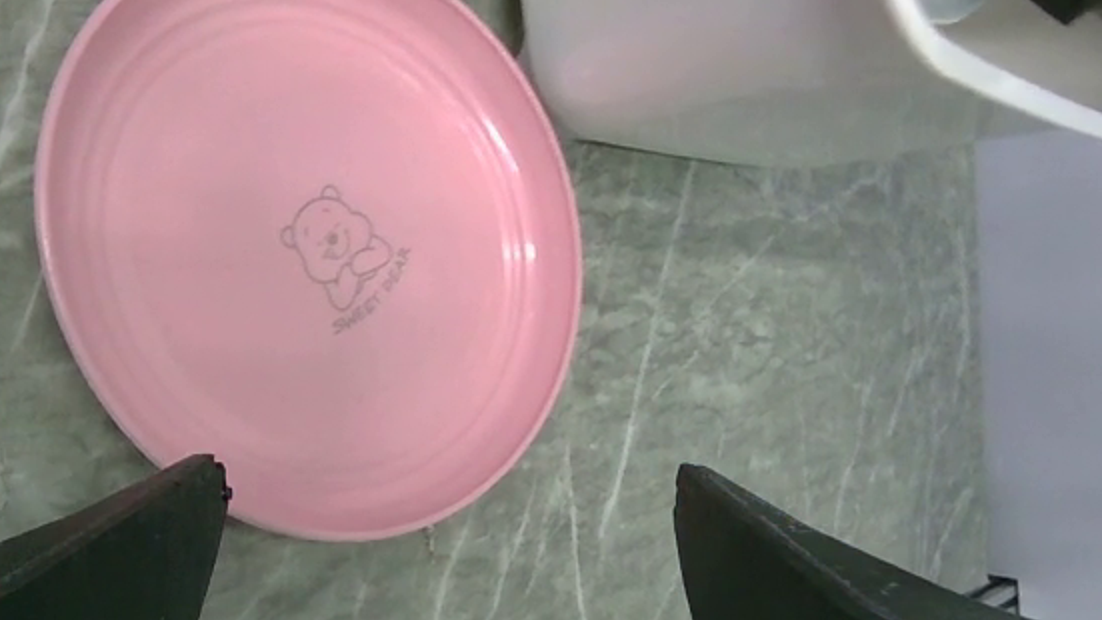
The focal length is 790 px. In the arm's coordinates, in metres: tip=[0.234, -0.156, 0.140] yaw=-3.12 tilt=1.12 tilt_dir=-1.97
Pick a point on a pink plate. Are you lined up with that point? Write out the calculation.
Pink plate: pixel (311, 231)
Where the gripper would land if it went straight down: (196, 464)
Gap right in the image ≈ 0.036 m
Gap up in the image ≈ 0.083 m
Image right, in the arm's axes = (cos(yaw), sin(yaw)) = (cos(-3.12), sin(-3.12)) = (-1.000, -0.022)
Image up, in the arm's axes = (-sin(yaw), cos(yaw)) = (0.022, -1.000)
Move = gap right * image right + gap up * image up = 0.036 * (-1.000, -0.022) + 0.083 * (0.022, -1.000) = (-0.034, -0.084) m
Target = tip + move = (0.234, -0.156) + (-0.034, -0.084) = (0.200, -0.240) m
Length of the move = sqrt((-0.034)^2 + (-0.084)^2) = 0.091 m
Lined up (within 0.02 m)? 0.091 >= 0.02, so no
